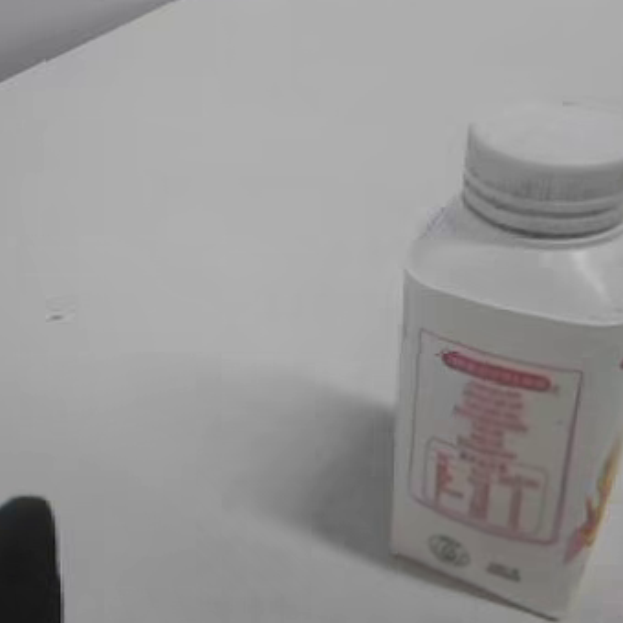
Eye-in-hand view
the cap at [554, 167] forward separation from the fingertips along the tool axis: 8.5 cm
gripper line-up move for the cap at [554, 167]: right by 4.1 cm and up by 3.3 cm
